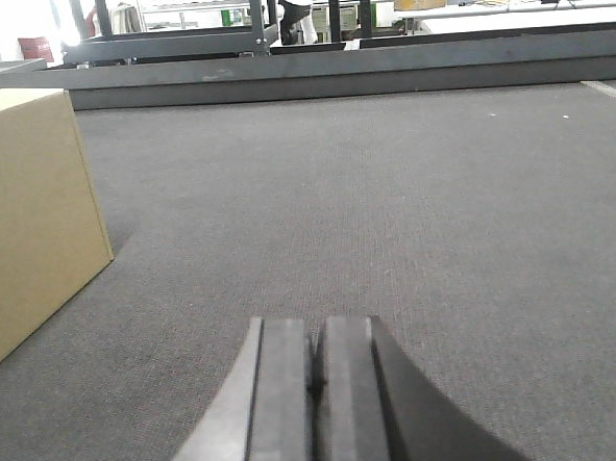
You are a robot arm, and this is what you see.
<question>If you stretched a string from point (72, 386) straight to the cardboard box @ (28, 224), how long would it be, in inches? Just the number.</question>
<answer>5.0</answer>
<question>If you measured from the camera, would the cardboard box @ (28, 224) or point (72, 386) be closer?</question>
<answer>point (72, 386)</answer>
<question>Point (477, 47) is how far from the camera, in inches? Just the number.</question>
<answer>35.3</answer>
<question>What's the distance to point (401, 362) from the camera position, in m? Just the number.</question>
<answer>0.097</answer>
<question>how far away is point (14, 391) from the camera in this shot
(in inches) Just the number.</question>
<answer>12.9</answer>
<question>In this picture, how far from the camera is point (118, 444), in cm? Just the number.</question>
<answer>28.3</answer>
